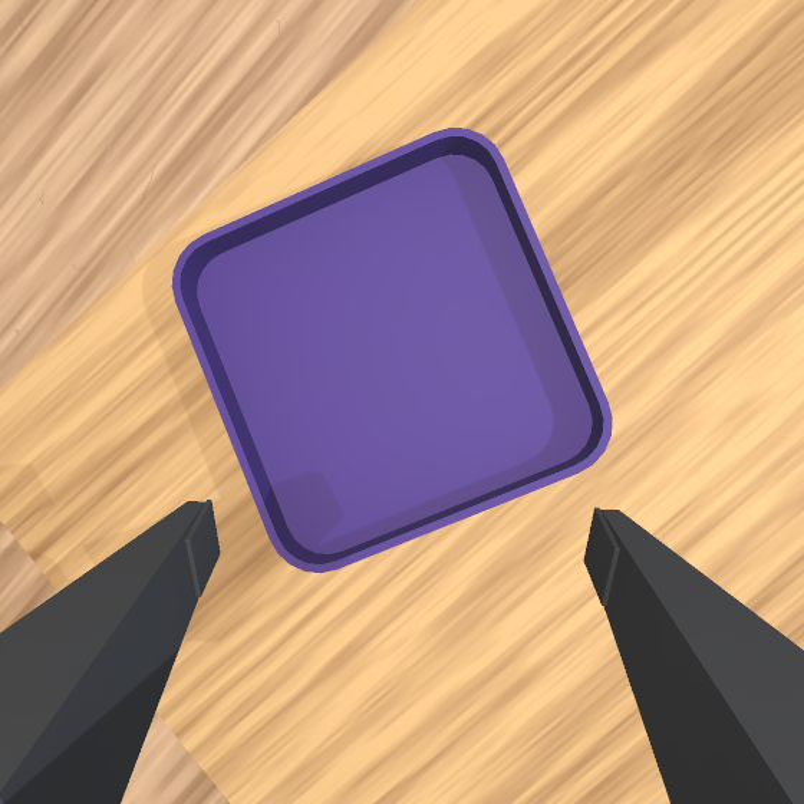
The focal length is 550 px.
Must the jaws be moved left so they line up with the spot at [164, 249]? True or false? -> true
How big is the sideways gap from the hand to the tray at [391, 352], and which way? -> left 0.6 cm
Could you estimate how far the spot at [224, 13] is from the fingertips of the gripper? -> about 22.5 cm
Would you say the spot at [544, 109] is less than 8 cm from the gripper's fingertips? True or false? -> false
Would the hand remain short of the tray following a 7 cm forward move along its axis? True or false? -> true
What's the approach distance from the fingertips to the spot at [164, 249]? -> about 12.1 cm
